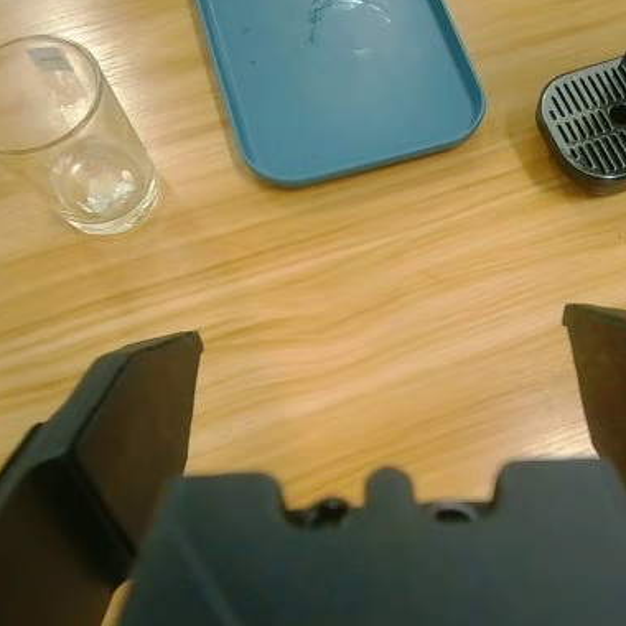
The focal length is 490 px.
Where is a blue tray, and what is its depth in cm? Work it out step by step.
Pixel: (331, 50)
Endpoints: (213, 72), (448, 14)
Apparent span = sqrt((448 - 213)^2 + (72 - 14)^2) = 242 px
Actual span: about 17.3 cm
Depth = focal length * actual span / apparent span = 490 * 17.3 / 242 = 35.0 cm
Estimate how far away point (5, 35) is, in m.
0.344
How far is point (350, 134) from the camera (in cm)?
33.2
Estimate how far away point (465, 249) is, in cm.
31.6
